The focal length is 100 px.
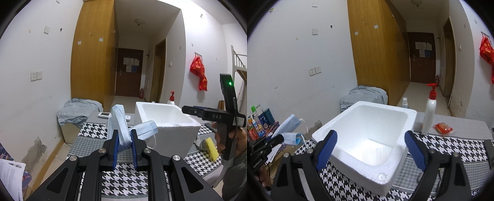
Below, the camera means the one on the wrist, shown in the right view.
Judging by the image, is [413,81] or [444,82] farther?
[413,81]

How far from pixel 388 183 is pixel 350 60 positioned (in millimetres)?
1630

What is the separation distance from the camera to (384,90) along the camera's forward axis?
4.730ft

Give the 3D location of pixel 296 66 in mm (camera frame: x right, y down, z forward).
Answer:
(-803, -421, 733)

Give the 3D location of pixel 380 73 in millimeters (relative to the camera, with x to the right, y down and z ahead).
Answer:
(143, -487, 1404)

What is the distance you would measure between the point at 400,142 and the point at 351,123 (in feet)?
0.518

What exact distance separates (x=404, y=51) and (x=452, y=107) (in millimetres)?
1951

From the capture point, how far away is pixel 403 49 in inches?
86.54

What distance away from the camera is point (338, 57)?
1.210 m

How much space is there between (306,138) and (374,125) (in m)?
1.117

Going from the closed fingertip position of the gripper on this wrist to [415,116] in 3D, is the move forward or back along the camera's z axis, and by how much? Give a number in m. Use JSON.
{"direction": "forward", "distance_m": 0.061}

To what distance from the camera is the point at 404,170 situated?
0.712 feet

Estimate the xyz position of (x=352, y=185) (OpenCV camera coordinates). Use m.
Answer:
(-0.051, 0.226, 0.194)

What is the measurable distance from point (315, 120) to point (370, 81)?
3.440 ft

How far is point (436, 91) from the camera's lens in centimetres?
253.4

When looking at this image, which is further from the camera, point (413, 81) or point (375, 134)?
point (413, 81)

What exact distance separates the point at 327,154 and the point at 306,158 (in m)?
0.024

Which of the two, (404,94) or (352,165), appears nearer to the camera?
(352,165)

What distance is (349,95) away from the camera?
1.463 metres

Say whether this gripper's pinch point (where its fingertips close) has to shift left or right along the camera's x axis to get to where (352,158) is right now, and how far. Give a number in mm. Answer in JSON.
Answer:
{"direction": "left", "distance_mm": 27}

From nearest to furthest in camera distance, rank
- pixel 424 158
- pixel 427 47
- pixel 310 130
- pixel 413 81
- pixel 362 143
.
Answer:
1. pixel 424 158
2. pixel 362 143
3. pixel 310 130
4. pixel 427 47
5. pixel 413 81

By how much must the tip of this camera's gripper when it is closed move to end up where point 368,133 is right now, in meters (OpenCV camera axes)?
(-0.010, 0.060, 0.182)

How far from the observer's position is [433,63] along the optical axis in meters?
2.743

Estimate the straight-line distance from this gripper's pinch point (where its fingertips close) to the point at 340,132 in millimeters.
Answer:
127

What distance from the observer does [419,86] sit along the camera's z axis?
3019 mm

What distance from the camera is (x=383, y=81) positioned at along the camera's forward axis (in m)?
1.442

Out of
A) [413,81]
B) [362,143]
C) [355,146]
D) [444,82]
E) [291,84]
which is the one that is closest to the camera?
[355,146]
